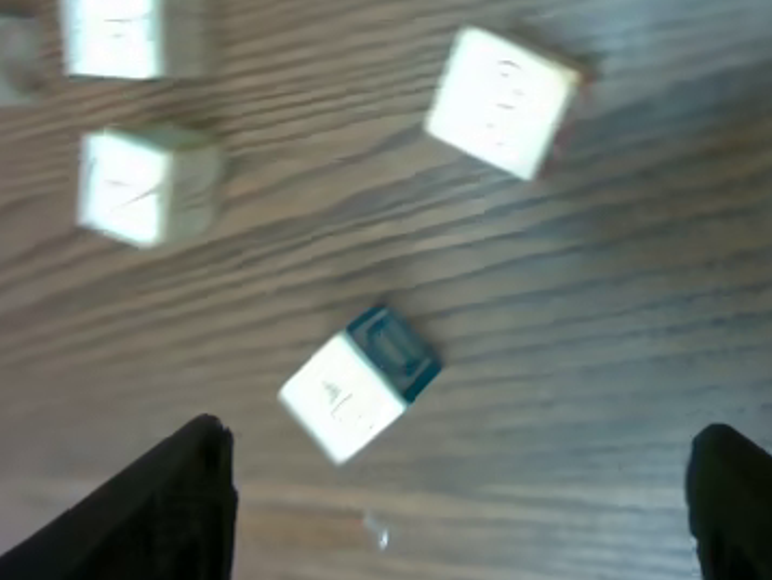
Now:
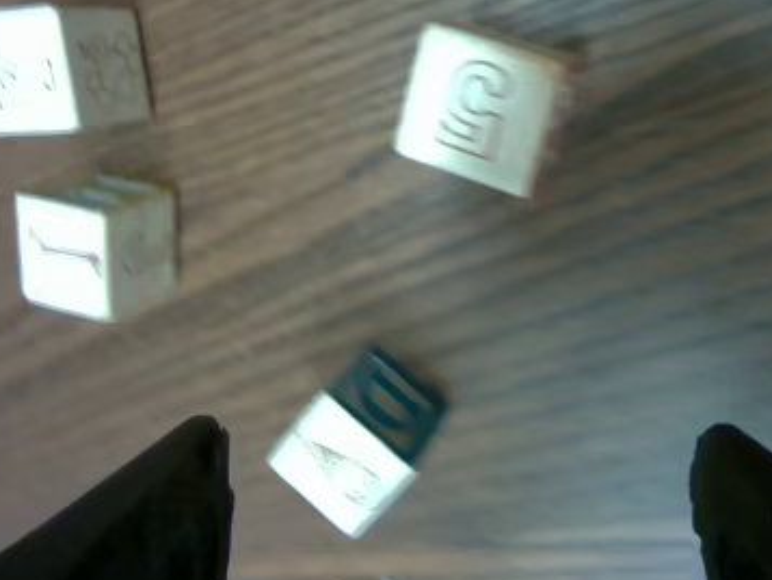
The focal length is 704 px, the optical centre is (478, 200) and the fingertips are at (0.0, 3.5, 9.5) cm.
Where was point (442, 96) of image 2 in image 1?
[471, 88]
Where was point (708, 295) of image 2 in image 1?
[678, 290]
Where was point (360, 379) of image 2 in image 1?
[367, 329]
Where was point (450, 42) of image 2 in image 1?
[484, 43]
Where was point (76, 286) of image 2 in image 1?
[132, 217]
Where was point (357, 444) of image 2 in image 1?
[361, 385]
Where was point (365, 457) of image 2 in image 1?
[365, 397]
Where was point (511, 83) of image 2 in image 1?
[532, 84]
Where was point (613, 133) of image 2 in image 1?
[612, 139]
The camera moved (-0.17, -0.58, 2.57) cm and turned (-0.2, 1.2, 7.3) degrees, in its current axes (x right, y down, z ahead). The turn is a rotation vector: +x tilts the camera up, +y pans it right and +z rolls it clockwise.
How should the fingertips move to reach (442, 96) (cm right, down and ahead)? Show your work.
Same point in image 1: (471, 88)
Lens distortion: small
Without the rotation = (471, 88) rotated by (0.2, -1.2, -7.3) degrees = (442, 88)
Shift in y = 88 − 96 = -8 px, too small to triangulate
Depth by eye ≈ 14.7 cm
Right of the camera = (x − centre x) × depth ÷ focal length = (442 − 478) × 14.7 ÷ 704 = -0.8 cm
Down from the camera = (y − centre y) × depth ÷ focal length = (96 − 200) × 14.7 ÷ 704 = -2.2 cm
From the fingertips = (right, down, depth) − fingertips = (-0.8, -2.2, 14.7) − (0.0, 3.5, 9.5) = (-0.8, -5.7, 5.2) cm
Between the fingers? no
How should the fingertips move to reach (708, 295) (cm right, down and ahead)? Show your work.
Same point in image 1: (678, 290)
Lens distortion: small
Without the rotation = (678, 290) rotated by (0.2, -1.2, -7.3) degrees = (672, 262)
Shift in x = 672 − 708 = -36 px
Pixels from centre = 672 − 478 = 194 px
Depth = (focal length × move right − pixels from centre × move ahead) ÷ shift = (704 × (-0.17) − 194 × 2.57) ÷ (-36) = (-119.68 − 498.58) ÷ (-36) = -618.26 ÷ (-36) = 17.2 cm
Right of the camera = (x − centre x) × depth ÷ focal length = (708 − 478) × 17.2 ÷ 704 = 5.6 cm
Down from the camera = (y − centre y) × depth ÷ focal length = (295 − 200) × 17.2 ÷ 704 = 2.3 cm
From the fingertips = (right, down, depth) − fingertips = (5.6, 2.3, 17.2) − (0.0, 3.5, 9.5) = (5.6, -1.2, 7.7) cm
Between the fingers? no
